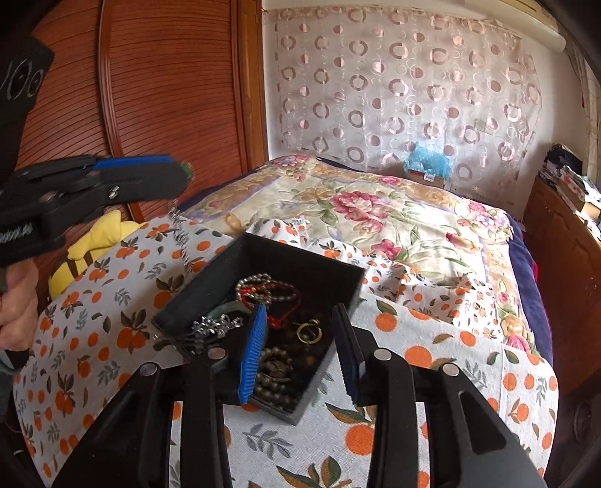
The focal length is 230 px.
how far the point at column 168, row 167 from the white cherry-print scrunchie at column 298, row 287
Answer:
Not visible
Is the point at column 290, row 160 less than 3200 mm out from the lens? Write 1 for yes and 0 for no.
Answer:
1
What's the 3D distance the point at column 406, row 155 to the point at column 212, row 62?
Answer:
Approx. 1550 mm
Any orange-print cloth in view? Write 1 for yes and 0 for no.
Answer:
1
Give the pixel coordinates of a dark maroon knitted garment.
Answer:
No dark maroon knitted garment in view
